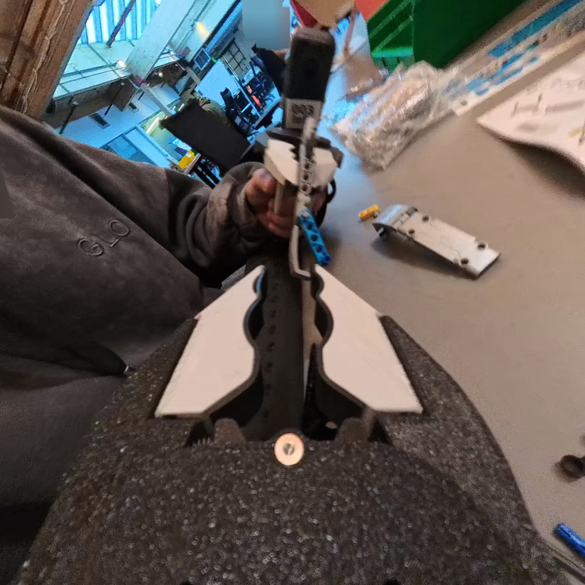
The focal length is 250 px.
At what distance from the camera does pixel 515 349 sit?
14.3 cm

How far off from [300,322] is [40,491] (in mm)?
224

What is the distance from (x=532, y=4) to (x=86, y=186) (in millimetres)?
646

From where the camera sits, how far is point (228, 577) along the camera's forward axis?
1.45 inches

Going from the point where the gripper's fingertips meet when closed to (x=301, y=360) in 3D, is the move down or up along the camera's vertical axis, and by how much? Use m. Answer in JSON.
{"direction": "down", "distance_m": 0.080}

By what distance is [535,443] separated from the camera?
119 mm

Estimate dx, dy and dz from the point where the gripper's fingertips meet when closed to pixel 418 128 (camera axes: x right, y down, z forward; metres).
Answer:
(0.165, -0.198, 0.167)

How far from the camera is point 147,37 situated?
4682 millimetres

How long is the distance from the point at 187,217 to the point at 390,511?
47.4 centimetres

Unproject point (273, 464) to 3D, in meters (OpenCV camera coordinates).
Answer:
(-0.004, 0.035, 0.050)

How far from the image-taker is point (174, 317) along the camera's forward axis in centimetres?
31.9

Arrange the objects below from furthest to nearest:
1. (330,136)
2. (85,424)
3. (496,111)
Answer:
(330,136) → (496,111) → (85,424)

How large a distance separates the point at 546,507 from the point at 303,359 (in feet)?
0.546

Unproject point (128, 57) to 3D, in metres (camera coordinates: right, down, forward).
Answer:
(-3.207, -4.603, 4.806)

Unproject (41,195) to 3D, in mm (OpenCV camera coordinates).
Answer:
(-263, -101, 257)

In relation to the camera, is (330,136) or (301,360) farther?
(330,136)

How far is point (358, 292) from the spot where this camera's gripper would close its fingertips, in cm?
11.3

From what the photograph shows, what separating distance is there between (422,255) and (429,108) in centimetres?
23.0

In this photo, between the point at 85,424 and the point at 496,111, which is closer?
the point at 85,424

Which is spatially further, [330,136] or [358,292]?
[330,136]

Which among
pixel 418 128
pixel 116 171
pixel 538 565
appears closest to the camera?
pixel 538 565

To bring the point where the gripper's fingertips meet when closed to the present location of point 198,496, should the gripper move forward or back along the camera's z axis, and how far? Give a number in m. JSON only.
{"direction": "back", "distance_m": 0.107}

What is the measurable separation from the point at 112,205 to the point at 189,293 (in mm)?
148

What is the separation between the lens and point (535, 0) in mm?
341

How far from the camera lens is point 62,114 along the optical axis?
178.62 inches

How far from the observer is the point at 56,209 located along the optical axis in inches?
10.33

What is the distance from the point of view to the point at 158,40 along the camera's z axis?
15.430ft
